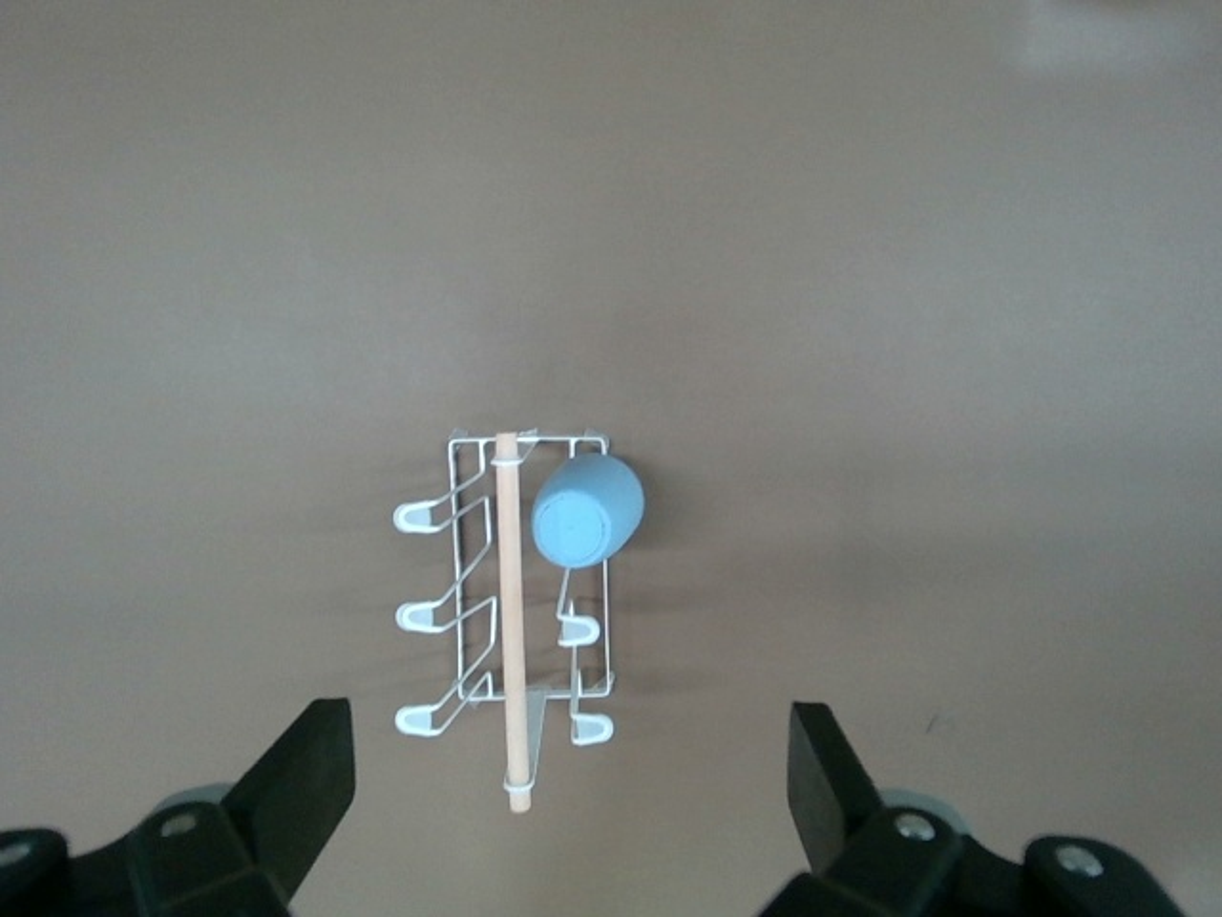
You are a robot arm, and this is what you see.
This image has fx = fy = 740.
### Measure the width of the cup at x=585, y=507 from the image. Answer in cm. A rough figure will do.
7 centimeters

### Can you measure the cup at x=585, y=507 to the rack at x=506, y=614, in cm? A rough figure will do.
8 centimeters

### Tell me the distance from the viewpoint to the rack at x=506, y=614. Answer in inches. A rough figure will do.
19 inches

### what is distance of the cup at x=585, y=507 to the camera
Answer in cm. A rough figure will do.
48 centimeters

